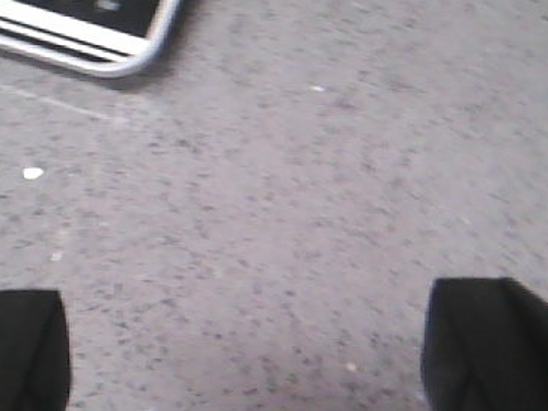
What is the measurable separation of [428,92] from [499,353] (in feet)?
0.681

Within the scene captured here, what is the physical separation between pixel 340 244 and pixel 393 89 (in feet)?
0.221

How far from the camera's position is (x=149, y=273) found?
0.258m

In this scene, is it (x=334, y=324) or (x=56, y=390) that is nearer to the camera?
(x=56, y=390)

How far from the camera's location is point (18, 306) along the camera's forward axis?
117mm

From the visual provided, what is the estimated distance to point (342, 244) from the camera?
266mm

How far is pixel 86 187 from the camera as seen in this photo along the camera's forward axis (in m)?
0.267

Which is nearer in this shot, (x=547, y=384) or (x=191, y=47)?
(x=547, y=384)

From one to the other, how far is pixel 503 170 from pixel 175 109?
12.4 cm

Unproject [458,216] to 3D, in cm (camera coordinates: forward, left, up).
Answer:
(27.3, -6.6, -0.3)

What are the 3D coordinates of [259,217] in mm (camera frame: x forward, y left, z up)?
(267, 5, -4)

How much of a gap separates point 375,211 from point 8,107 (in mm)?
143

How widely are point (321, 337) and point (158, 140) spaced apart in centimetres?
9.2

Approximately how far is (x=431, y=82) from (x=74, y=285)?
0.507ft

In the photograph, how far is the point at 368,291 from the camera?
0.857ft

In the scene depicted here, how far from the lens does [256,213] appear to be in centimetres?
26.8

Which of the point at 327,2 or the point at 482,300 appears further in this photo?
the point at 327,2

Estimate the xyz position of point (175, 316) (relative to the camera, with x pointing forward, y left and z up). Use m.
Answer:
(0.253, 0.033, -0.037)

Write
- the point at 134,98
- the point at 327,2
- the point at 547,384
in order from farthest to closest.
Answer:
the point at 327,2 > the point at 134,98 > the point at 547,384

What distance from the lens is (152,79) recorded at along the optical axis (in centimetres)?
28.3

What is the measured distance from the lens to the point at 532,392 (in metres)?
0.088

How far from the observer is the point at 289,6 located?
0.980 ft

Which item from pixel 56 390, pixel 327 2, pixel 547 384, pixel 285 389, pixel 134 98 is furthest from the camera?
pixel 327 2
